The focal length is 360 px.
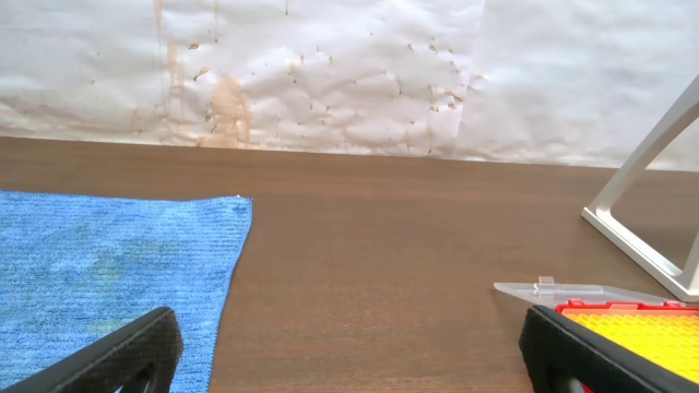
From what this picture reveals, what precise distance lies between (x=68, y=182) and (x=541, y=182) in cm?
71.4

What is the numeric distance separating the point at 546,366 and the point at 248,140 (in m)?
0.585

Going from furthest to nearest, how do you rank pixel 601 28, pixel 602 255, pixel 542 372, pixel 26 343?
pixel 601 28 → pixel 602 255 → pixel 26 343 → pixel 542 372

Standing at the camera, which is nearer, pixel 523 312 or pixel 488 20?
pixel 523 312

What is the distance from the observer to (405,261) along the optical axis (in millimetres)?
388

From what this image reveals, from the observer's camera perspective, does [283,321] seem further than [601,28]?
No

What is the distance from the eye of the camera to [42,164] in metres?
0.505

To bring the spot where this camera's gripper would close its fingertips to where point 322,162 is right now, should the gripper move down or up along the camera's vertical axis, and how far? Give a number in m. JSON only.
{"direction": "up", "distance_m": 0.096}

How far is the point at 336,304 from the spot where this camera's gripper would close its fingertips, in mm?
239

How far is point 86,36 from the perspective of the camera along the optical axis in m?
0.514

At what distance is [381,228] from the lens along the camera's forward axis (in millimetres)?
440

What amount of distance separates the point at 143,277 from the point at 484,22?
0.583 m

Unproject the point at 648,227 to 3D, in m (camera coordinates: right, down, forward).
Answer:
(0.432, 0.041, 0.495)

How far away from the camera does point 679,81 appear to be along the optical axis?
61.9cm

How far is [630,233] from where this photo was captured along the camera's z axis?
1.470 feet

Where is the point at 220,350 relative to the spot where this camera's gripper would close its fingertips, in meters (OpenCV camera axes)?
(-0.096, 0.084, 0.179)

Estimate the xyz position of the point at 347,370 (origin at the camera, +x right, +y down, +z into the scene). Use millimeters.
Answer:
(4, 132, 271)

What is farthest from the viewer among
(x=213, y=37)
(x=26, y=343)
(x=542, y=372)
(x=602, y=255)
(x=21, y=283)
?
(x=213, y=37)

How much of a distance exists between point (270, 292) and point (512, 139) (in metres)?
0.528

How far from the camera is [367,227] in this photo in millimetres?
440

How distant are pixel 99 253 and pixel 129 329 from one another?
0.332 metres

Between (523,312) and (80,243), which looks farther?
(80,243)

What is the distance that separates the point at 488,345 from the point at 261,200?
314 mm

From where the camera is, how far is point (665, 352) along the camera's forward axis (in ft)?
0.787

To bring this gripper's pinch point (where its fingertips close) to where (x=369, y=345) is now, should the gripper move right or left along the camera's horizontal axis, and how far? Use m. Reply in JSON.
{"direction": "right", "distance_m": 0.022}

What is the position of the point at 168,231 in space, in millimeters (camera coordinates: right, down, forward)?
(-192, 37, 391)

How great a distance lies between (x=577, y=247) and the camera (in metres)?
0.440
